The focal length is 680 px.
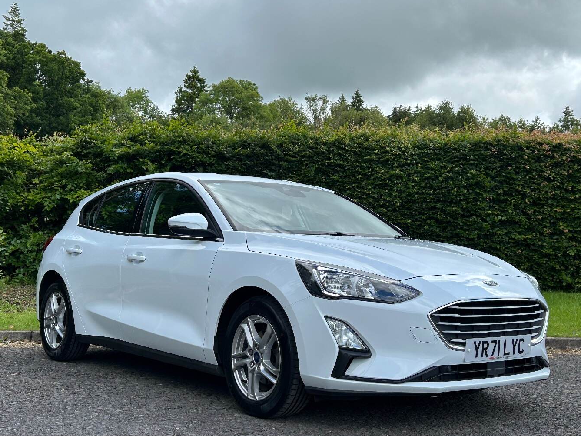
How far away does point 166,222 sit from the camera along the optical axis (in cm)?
552

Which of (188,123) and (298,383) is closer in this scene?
(298,383)

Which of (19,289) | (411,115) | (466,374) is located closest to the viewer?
(466,374)

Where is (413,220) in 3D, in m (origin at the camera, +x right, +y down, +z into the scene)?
(2.30, 0.04, 12.67)

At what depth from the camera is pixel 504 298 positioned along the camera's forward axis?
4162mm

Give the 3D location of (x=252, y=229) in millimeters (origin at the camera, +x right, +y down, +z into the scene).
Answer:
(-273, 85, 4898)

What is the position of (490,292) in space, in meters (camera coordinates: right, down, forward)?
(1.23, 0.46, 4.14)

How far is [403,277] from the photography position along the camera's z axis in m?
4.04

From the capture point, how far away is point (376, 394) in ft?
12.9

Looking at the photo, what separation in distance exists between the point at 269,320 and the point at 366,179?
8.65m

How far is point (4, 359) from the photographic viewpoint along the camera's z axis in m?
6.73

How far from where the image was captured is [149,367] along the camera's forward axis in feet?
21.0

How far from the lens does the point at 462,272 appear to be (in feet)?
14.0

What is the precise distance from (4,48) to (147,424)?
219 feet

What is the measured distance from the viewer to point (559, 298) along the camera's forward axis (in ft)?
39.4

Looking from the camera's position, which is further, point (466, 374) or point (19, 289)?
point (19, 289)

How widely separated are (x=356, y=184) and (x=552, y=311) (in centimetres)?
414

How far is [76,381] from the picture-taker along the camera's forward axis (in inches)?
223

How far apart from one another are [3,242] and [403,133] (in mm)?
7624

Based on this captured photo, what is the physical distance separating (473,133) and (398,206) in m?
2.34

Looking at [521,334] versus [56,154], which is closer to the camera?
[521,334]

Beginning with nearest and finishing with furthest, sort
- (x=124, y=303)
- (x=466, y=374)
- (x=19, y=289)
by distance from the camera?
1. (x=466, y=374)
2. (x=124, y=303)
3. (x=19, y=289)

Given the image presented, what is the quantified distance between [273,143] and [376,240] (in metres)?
7.95
